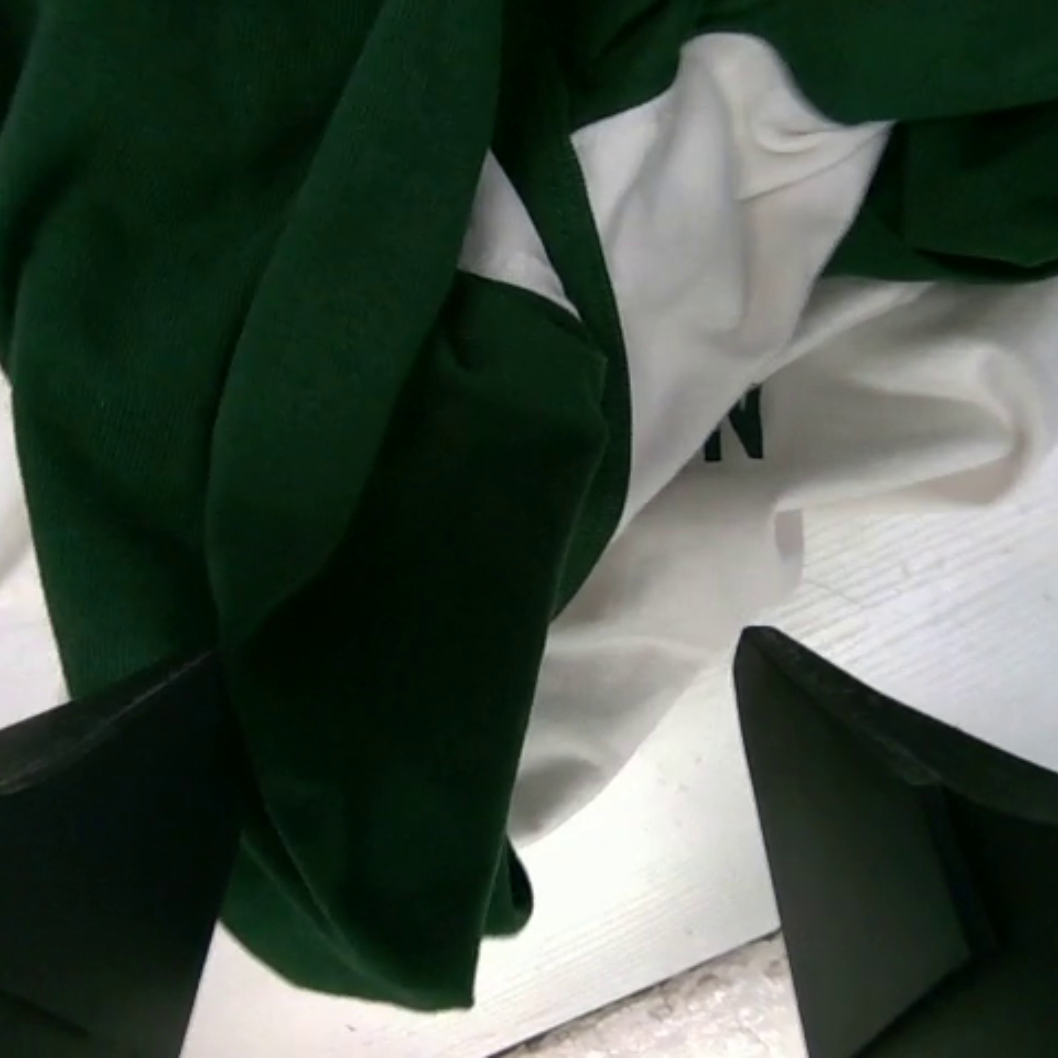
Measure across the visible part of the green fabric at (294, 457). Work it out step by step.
Real size ≈ 10.3 cm
Opposite edges: (38, 549), (618, 343)
Size in pixels = √((618 - 38)² + (549 - 343)²) = 615 px
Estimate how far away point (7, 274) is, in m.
0.125
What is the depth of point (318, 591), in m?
0.138
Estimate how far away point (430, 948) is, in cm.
14.0
